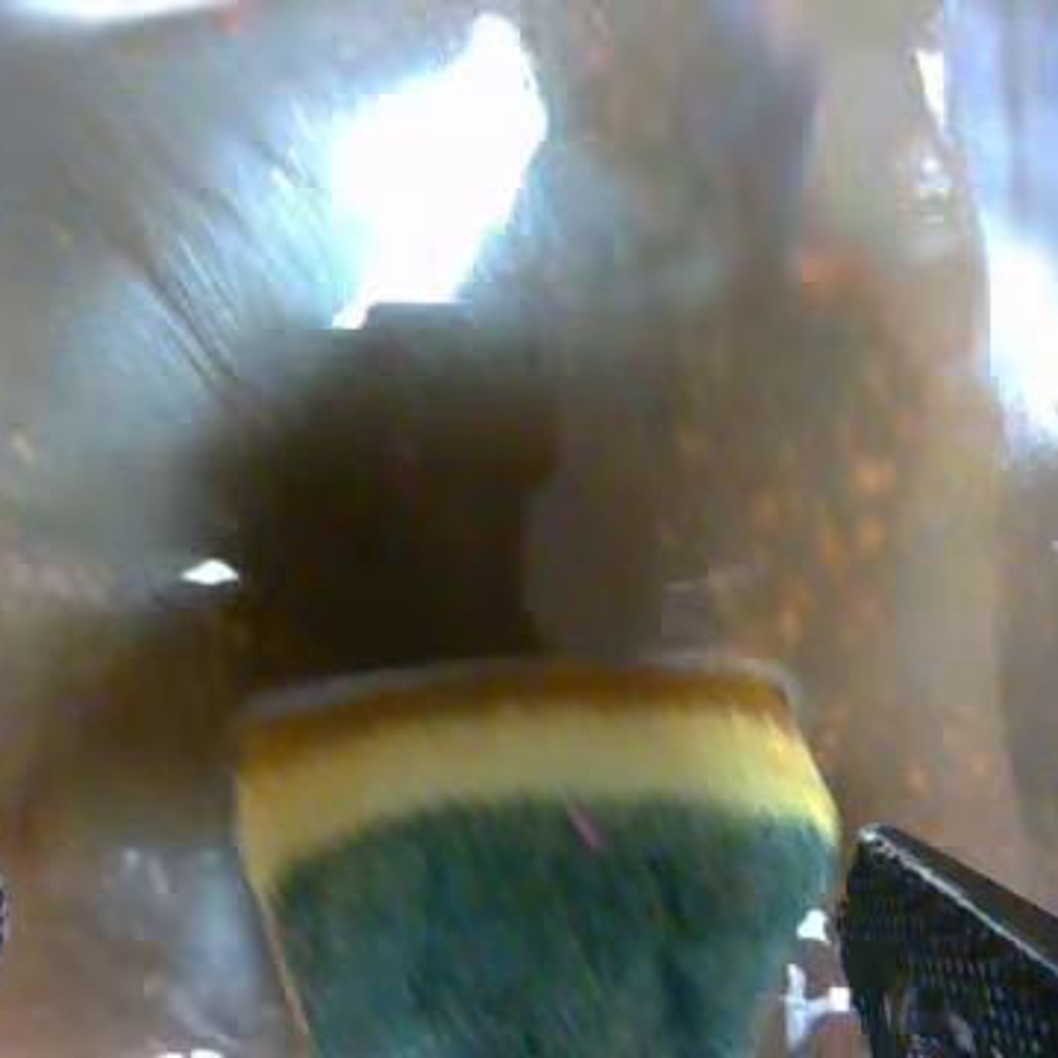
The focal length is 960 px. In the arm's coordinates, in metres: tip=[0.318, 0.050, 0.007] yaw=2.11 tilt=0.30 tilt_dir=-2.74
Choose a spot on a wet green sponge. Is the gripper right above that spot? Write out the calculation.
Wet green sponge: pixel (539, 833)
Where the gripper would land: (415, 875)
Offset right in the image ≈ 0.011 m
Offset up in the image ≈ 0.007 m
Image right, in the arm's axes = (cos(yaw), sin(yaw)) = (cos(2.11), sin(2.11)) = (-0.513, 0.858)
Image up, in the arm's axes = (-sin(yaw), cos(yaw)) = (-0.858, -0.513)
Move = offset right × image right + offset up × image up = 0.011 × (-0.513, 0.858) + 0.007 × (-0.858, -0.513) = (-0.012, 0.006) m
New position = tip + move = (0.318, 0.050) + (-0.012, 0.006) = (0.306, 0.056) m
Length of the move = √((-0.012)² + 0.006²) = 0.013 m
Lined up (within 0.02 m)? 0.013 < 0.02, so yes
